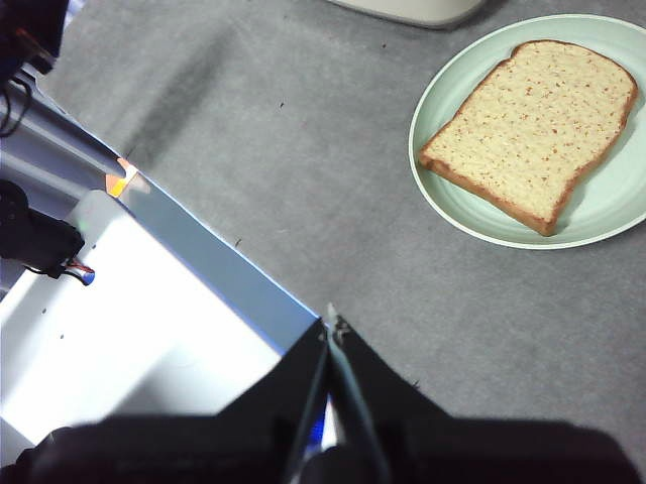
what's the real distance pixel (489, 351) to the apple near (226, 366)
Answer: I can't tell, because I don't see any apple.
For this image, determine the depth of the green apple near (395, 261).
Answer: The camera can't see the green apple from here.
